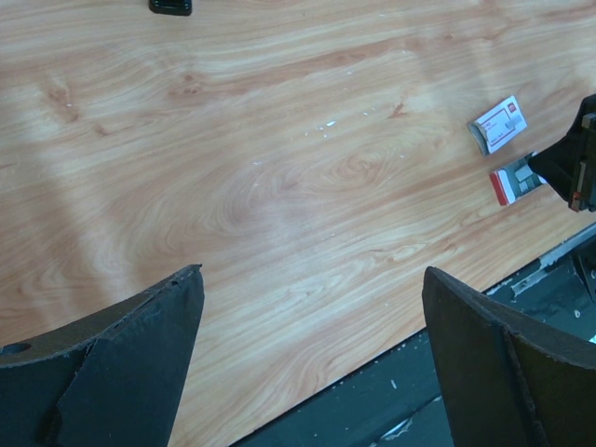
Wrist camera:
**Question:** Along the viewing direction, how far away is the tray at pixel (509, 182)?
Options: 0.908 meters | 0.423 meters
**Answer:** 0.423 meters

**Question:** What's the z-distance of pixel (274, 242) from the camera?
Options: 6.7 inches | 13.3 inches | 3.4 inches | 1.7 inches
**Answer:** 13.3 inches

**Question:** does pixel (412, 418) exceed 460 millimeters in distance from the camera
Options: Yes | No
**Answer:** No

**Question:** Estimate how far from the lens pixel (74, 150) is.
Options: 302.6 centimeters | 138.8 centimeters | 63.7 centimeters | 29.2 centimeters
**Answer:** 29.2 centimeters

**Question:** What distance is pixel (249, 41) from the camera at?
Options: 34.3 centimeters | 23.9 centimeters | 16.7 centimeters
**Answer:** 34.3 centimeters

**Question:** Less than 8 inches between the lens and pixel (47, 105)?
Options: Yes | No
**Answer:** No

